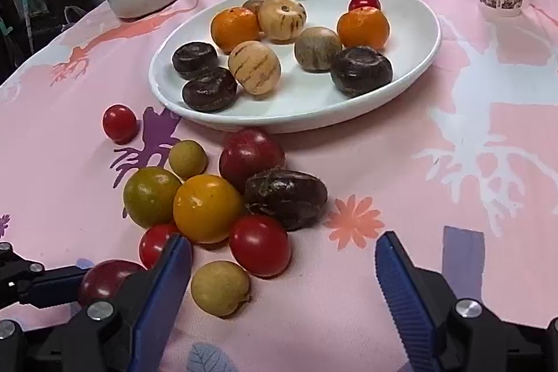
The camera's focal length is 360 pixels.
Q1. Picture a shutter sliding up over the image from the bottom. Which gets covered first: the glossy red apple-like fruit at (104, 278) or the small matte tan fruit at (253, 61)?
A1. The glossy red apple-like fruit.

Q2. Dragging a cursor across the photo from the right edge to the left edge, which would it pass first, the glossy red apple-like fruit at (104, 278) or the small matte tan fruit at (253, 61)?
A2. The small matte tan fruit.

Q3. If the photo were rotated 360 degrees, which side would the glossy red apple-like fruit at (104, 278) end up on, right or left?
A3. Left.

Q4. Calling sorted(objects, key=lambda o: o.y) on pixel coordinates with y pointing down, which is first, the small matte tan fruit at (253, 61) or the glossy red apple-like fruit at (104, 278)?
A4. The small matte tan fruit.

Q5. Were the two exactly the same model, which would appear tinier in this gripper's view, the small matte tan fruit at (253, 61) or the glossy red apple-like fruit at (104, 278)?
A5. The small matte tan fruit.

